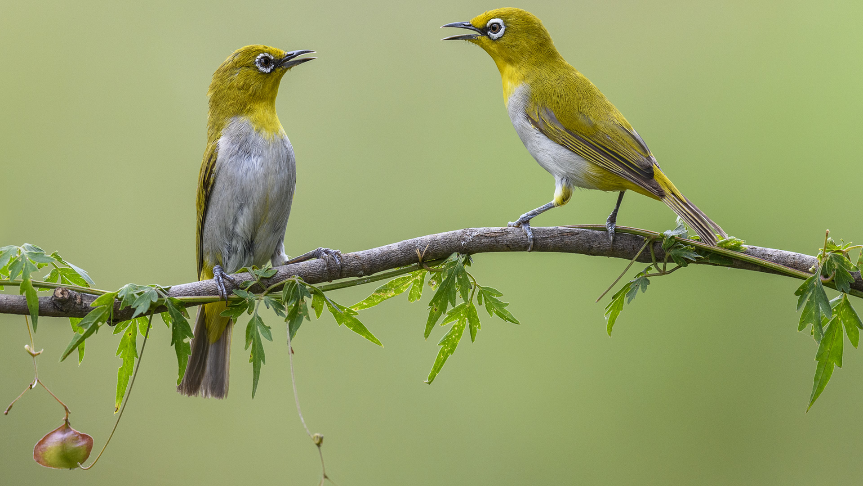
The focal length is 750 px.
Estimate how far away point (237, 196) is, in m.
0.22
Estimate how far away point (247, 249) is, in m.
0.23
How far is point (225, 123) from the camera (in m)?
0.22
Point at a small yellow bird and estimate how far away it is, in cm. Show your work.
Position in the image: (239, 198)
Edge pixels: (211, 395), (262, 47)
Size in the image = √((262 - 211)² + (395 - 47)²) = 352 px
Real size ≈ 10.4 cm
Depth = focal length · real size / size in the image = 750 · 10.4 / 352 = 22.2 cm
